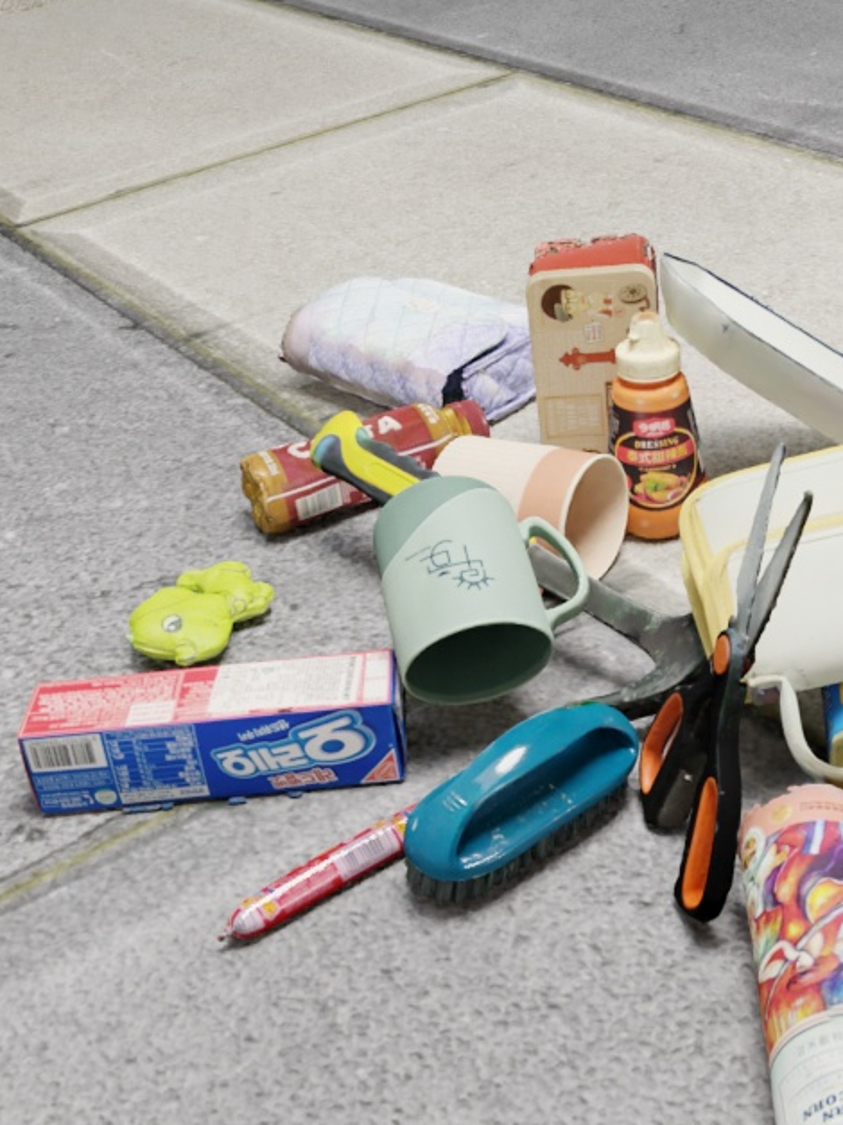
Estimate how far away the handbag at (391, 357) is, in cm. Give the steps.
Opposite edges: (283, 331), (532, 366)
Real span parallel to the image plane ≈ 19.6 cm
Apparent span = √((532 - 283)² + (366 - 331)²) = 251 px
Focal length ≈ 1650 px
Depth = focal length × real span / apparent span = 1650 × 19.6 / 251 = 128.8 cm
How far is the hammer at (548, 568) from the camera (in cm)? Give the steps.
Opposite edges: (310, 440), (698, 671)
Real span parallel to the image plane ≈ 26.8 cm
Apparent span = √((698 - 310)² + (671 - 440)²) = 452 px
Depth = focal length × real span / apparent span = 1650 × 26.8 / 452 = 97.8 cm
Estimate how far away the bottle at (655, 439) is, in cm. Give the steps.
Opposite edges: (637, 312), (675, 537)
Real span parallel to the image plane ≈ 14.6 cm
Apparent span = √((675 - 637)² + (537 - 312)²) = 228 px
Depth = focal length × real span / apparent span = 1650 × 14.6 / 228 = 105.7 cm
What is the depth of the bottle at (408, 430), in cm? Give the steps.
Opposite edges: (247, 501), (487, 423)
Real span parallel to the image plane ≈ 17.7 cm
Apparent span = √((487 - 247)² + (501 - 423)²) = 252 px
Depth = focal length × real span / apparent span = 1650 × 17.7 / 252 = 115.9 cm
